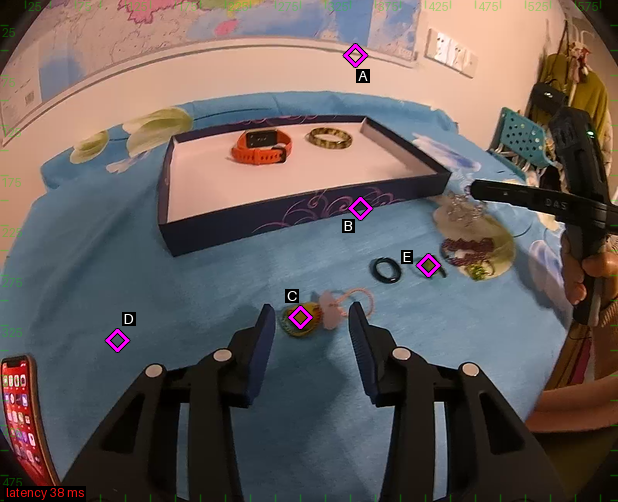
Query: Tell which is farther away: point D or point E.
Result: point E
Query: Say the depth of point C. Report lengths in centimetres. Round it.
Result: 13
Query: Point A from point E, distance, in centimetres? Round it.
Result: 44
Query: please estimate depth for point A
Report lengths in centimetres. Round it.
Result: 35
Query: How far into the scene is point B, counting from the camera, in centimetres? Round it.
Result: 21
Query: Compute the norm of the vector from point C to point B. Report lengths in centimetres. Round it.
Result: 12
